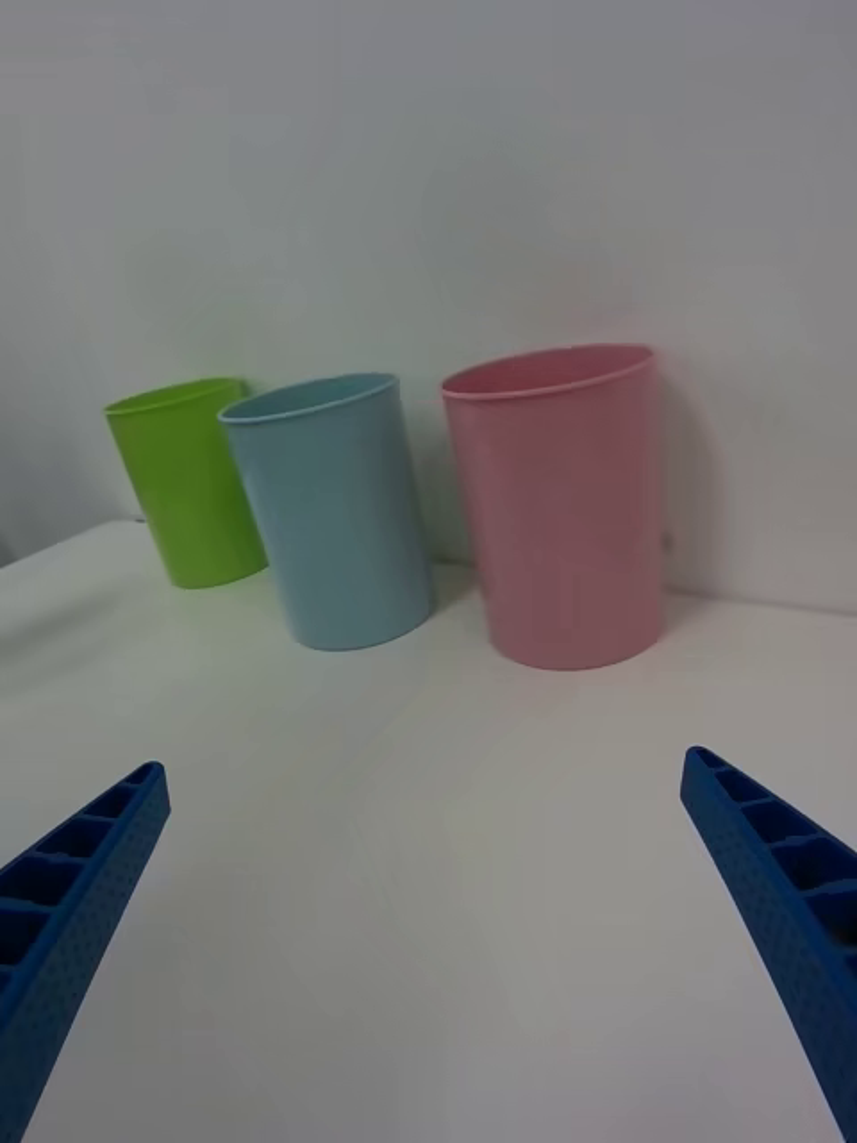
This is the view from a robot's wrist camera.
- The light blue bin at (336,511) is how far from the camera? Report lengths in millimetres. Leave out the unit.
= 564
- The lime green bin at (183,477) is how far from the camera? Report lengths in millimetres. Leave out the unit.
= 751
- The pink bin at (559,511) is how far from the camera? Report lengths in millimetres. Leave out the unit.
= 467
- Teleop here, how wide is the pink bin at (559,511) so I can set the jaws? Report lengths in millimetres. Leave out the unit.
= 142
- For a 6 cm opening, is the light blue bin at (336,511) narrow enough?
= no
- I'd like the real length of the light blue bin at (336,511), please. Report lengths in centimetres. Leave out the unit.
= 26.7
